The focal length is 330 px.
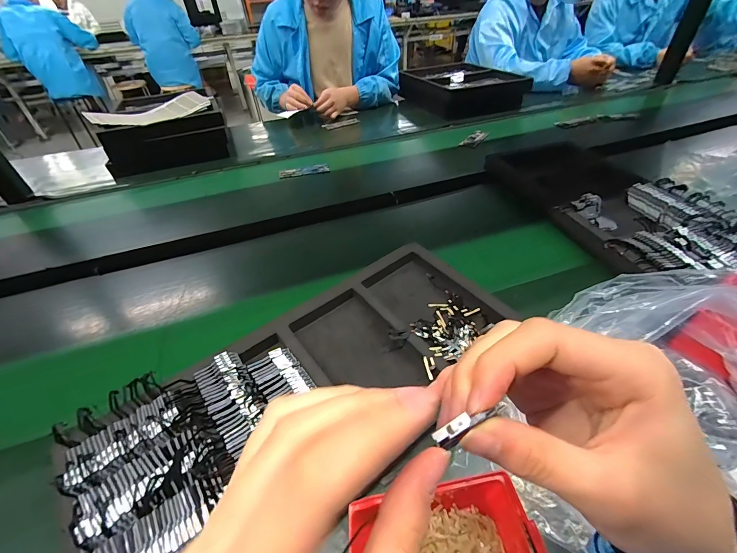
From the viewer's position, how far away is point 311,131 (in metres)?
1.199

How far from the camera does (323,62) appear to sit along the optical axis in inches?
43.62

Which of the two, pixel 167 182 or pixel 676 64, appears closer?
pixel 167 182

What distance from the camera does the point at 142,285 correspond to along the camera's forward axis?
100.9 centimetres

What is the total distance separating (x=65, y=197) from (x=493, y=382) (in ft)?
3.336

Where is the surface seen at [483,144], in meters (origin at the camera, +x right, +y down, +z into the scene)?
(0.324, -0.371, 0.939)

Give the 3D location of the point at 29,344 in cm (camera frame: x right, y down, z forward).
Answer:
(-111.9, 22.4, 110.4)

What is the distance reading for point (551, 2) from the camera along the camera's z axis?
48.63 inches

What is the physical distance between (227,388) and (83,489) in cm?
13.6

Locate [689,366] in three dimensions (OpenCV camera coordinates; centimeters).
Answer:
(34.2, 9.6, 35.6)

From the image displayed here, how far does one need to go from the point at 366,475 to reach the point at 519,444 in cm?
6.1

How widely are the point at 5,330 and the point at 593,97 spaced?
6.984 ft

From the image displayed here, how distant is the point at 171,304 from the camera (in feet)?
1.680

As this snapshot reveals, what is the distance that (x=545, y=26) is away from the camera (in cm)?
128.1

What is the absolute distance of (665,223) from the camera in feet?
1.826

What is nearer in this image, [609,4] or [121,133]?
[121,133]

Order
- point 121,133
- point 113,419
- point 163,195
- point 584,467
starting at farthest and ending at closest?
point 163,195
point 121,133
point 113,419
point 584,467

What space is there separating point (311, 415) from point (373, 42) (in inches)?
51.00

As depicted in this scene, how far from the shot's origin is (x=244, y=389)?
1.130 ft

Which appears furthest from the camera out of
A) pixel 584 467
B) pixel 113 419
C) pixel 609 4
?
pixel 609 4

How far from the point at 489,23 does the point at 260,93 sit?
2.862ft

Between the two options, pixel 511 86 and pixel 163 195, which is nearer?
pixel 163 195

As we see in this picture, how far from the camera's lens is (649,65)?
129.4cm
